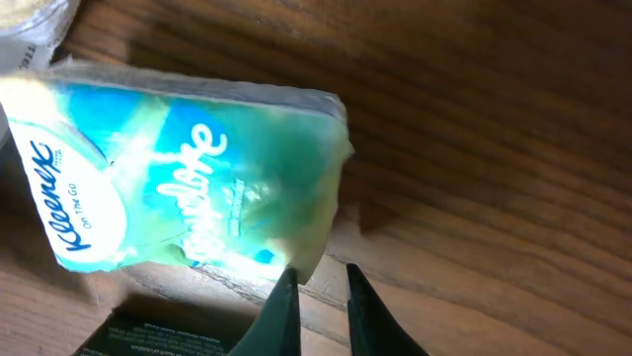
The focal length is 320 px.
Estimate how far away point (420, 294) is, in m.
0.114
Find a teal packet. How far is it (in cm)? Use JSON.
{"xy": [183, 166], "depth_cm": 8.0}
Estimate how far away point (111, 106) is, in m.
0.074
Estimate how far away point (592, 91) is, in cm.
9.1
